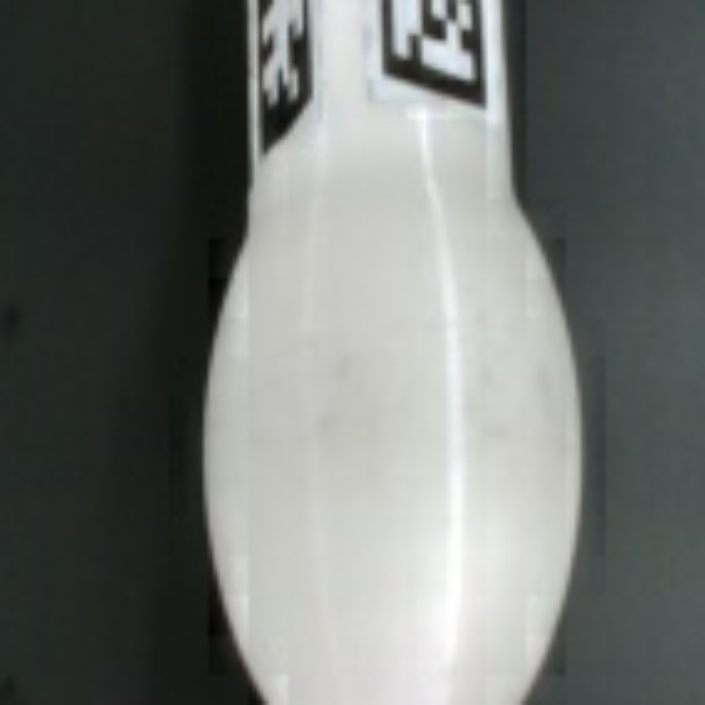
Operator: The spot at pixel (533, 315) — depth (m)?
Robot: 0.109 m
Operator: Depth reading at the spot at pixel (300, 235) (m)?
Robot: 0.109 m
Operator: Distance, the spot at pixel (379, 662) to the spot at pixel (52, 181) (m)?
Robot: 0.094 m
